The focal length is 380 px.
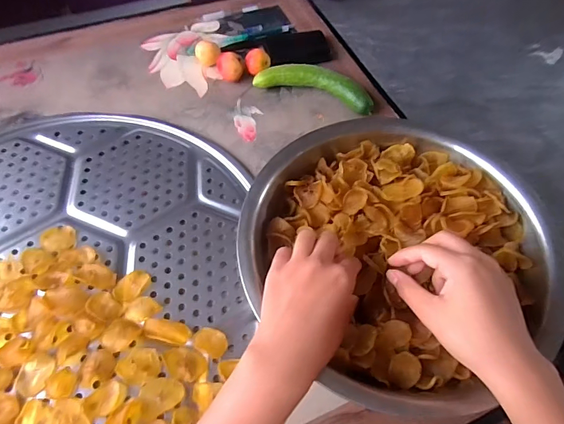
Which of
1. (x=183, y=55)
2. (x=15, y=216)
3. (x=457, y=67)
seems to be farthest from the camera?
(x=457, y=67)

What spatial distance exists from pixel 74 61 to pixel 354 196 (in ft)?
1.755

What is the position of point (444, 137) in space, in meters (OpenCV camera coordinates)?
(0.605, -0.277, 1.411)

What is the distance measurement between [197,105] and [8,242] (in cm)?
30.9

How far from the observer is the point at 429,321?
0.962 feet

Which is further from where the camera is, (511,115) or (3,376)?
(511,115)

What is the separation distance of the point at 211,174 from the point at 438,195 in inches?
11.28

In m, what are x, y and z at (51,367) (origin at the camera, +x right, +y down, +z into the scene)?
(-0.232, 0.156, 0.388)

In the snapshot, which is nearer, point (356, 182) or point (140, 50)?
point (356, 182)

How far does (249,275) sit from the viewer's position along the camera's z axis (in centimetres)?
35.1

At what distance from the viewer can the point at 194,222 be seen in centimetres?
47.9

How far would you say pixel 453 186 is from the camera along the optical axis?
408 millimetres

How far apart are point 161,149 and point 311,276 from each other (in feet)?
1.092

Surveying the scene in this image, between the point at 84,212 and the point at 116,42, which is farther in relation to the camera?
the point at 116,42

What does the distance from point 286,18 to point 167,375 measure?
61.7 cm

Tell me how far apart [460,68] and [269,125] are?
1985 millimetres

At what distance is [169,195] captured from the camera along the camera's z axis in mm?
498

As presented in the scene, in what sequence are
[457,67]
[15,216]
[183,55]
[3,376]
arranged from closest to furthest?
[3,376], [15,216], [183,55], [457,67]

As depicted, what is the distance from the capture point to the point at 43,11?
1.805 meters

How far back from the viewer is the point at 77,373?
1.265 feet

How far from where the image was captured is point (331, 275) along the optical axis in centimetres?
30.1

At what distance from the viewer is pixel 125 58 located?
0.640 meters

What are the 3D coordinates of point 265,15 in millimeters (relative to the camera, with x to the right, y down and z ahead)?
(-30, -362, 706)
